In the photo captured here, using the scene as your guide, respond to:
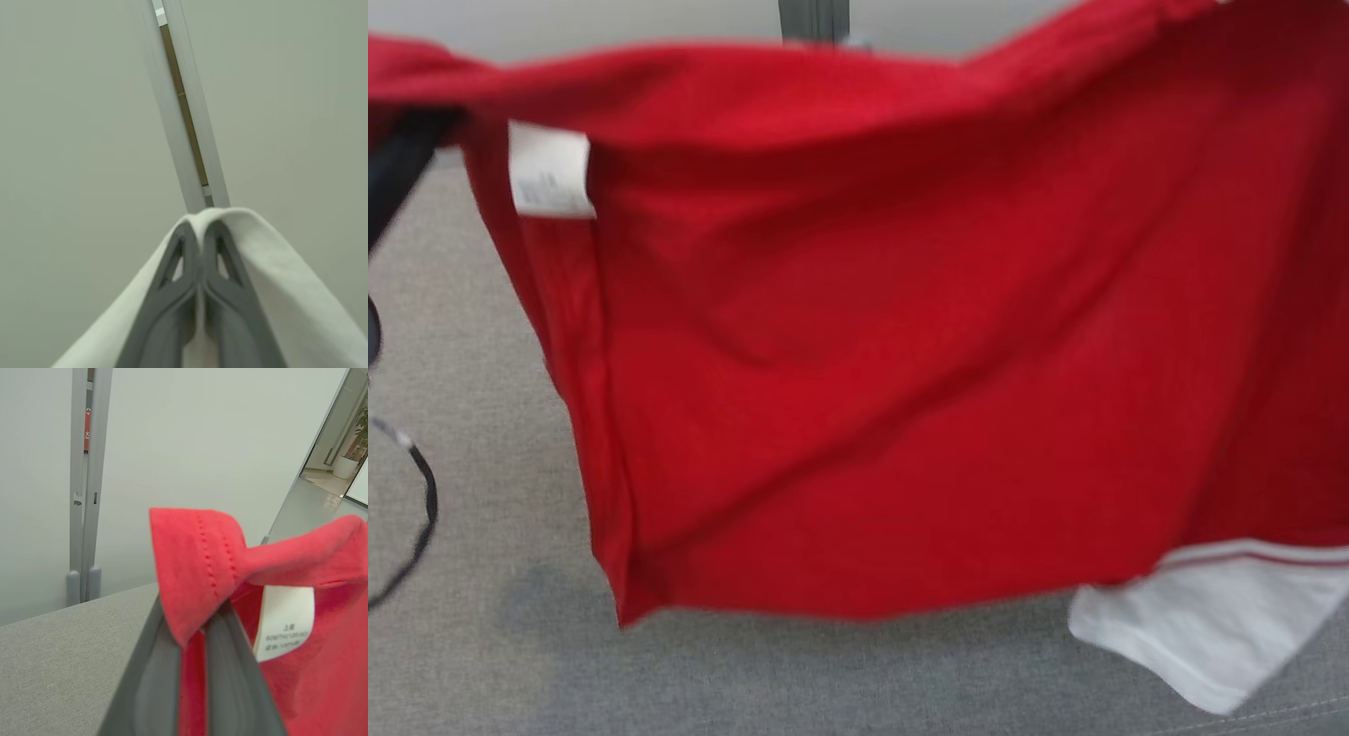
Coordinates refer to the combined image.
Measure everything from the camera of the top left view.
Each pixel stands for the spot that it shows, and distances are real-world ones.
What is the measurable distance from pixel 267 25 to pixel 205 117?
0.454 feet

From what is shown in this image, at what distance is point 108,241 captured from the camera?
59.4 cm

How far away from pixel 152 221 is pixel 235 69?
246 millimetres

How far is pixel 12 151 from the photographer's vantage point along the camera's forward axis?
2.008ft

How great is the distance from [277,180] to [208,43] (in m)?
0.20

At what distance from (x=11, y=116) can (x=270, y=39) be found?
40.6 centimetres

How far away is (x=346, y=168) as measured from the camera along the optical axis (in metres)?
0.49

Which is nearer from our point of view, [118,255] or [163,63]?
[163,63]

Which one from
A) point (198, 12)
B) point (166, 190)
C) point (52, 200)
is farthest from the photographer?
point (52, 200)

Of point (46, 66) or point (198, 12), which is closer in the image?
point (198, 12)

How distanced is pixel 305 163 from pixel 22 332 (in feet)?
1.84

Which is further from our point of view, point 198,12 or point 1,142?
point 1,142

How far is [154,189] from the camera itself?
22.12 inches

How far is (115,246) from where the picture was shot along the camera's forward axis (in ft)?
1.94

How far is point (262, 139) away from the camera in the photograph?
510 mm

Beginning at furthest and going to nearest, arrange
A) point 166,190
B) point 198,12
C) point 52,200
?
point 52,200, point 166,190, point 198,12

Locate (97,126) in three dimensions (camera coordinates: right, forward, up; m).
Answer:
(-0.129, 0.568, 0.085)

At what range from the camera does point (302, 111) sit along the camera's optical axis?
49.2cm

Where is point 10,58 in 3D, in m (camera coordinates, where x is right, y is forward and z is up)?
(-0.266, 0.584, 0.192)

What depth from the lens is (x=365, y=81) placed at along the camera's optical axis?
1.535 ft

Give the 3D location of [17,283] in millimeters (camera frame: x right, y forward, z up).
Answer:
(-290, 649, -174)

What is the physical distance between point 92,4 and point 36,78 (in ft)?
0.46

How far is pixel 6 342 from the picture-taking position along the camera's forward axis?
674 mm
